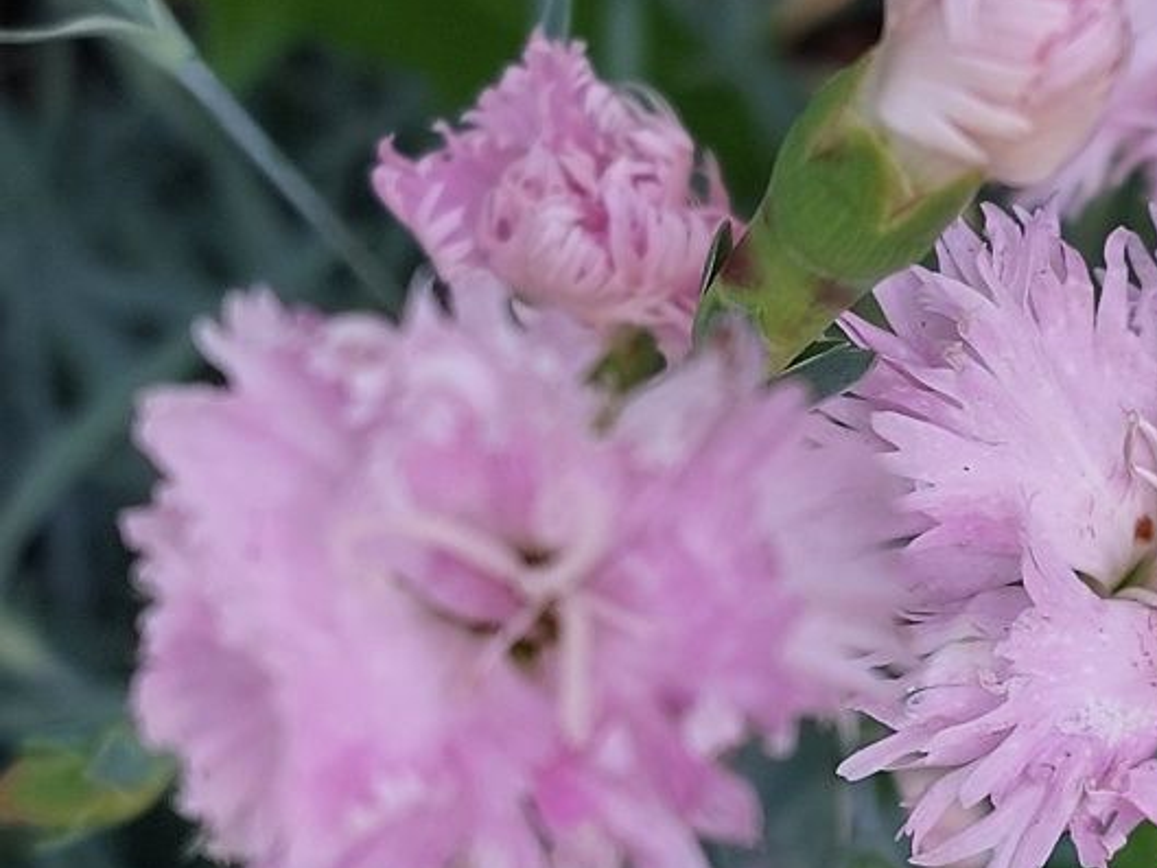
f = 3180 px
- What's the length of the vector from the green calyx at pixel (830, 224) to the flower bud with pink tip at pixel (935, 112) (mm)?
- 8mm.
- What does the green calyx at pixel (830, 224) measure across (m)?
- 0.008m.
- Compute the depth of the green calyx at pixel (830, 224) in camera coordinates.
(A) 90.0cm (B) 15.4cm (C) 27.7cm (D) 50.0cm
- B
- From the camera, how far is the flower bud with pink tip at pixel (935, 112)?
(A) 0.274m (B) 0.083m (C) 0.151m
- C
